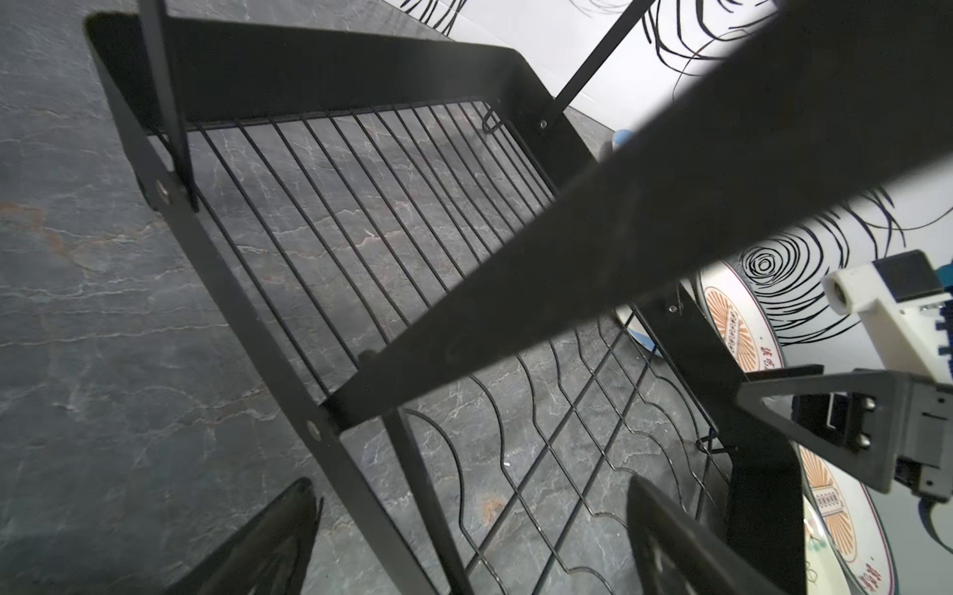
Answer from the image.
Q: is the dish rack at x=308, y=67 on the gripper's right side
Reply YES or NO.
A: NO
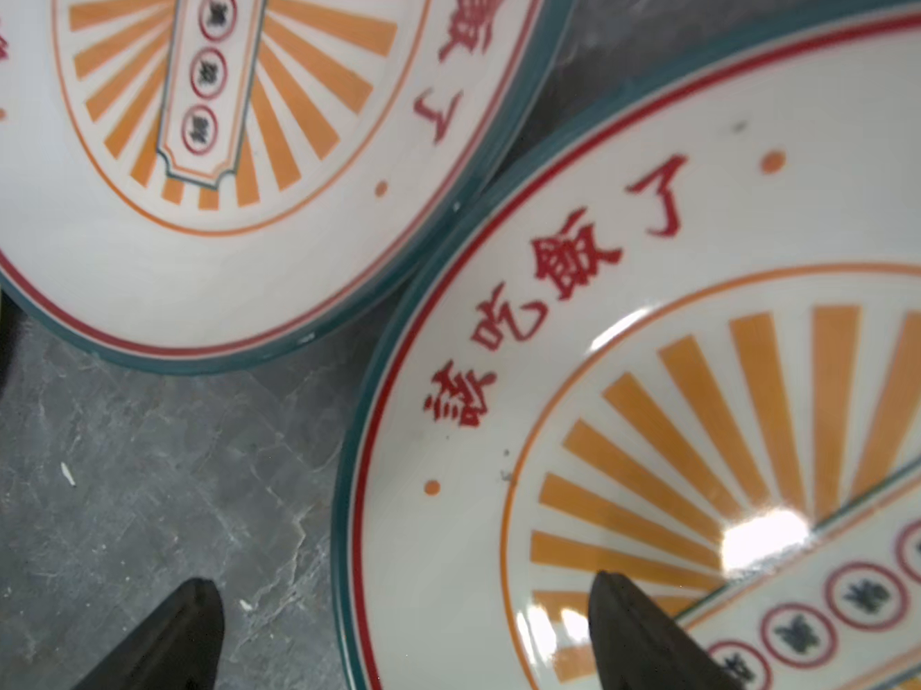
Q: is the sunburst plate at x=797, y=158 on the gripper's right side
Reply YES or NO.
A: YES
